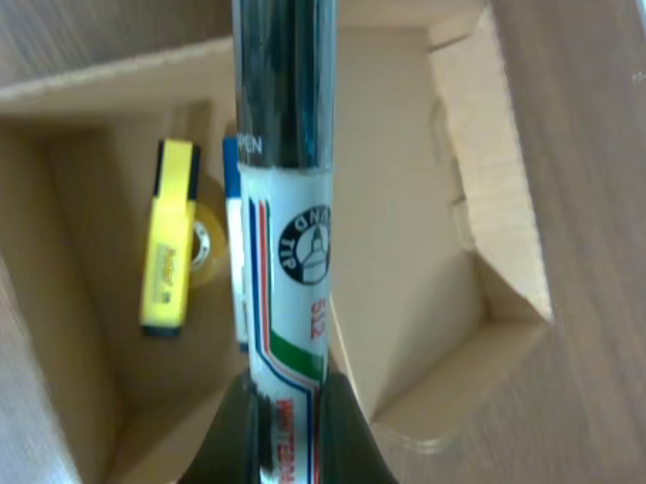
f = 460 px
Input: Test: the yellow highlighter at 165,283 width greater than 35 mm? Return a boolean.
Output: False
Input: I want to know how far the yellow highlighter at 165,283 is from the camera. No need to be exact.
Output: That's 27 cm.
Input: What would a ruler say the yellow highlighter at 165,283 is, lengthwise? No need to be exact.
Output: 12 cm or so.
